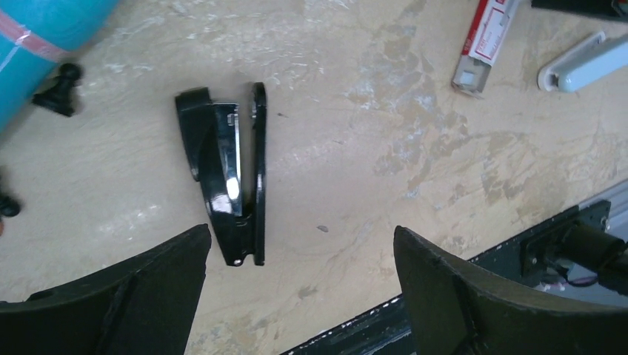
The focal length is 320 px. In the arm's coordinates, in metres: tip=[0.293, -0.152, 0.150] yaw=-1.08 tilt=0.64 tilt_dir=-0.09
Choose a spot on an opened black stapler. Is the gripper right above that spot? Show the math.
Opened black stapler: at (226, 184)
Going straight down, the gripper lands at: (252, 169)
Offset right in the picture: about -0.020 m
Offset up in the picture: about -0.011 m
Picture right, in the arm's axes = (cos(yaw), sin(yaw)) = (cos(-1.08), sin(-1.08)) = (0.471, -0.882)
Picture up, in the arm's axes = (-sin(yaw), cos(yaw)) = (0.882, 0.471)
Move = offset right * picture right + offset up * picture up = -0.020 * (0.471, -0.882) + (-0.011) * (0.882, 0.471) = (-0.019, 0.012) m
Target = tip + move = (0.293, -0.152) + (-0.019, 0.012) = (0.274, -0.140) m
Length of the move = sqrt((-0.019)^2 + 0.012^2) = 0.022 m
Lined up (within 0.02 m)? 0.022 >= 0.02, so no
